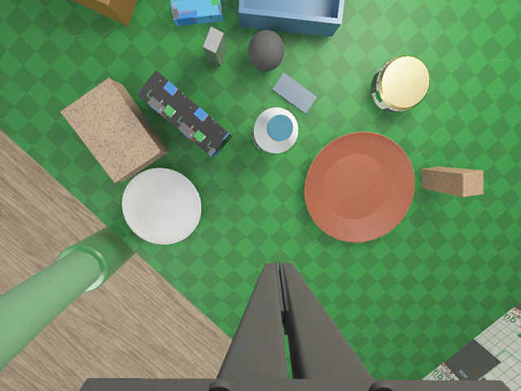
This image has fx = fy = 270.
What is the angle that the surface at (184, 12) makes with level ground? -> 0°
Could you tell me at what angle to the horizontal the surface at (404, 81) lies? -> 0°
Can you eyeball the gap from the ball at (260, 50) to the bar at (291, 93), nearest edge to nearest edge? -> 1.7cm
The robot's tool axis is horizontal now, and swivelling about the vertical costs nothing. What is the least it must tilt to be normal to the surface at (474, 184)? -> 90°
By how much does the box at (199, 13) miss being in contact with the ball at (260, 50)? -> 5.9cm
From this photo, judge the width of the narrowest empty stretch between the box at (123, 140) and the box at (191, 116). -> 2.7cm
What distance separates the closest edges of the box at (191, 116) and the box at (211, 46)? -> 6.7cm
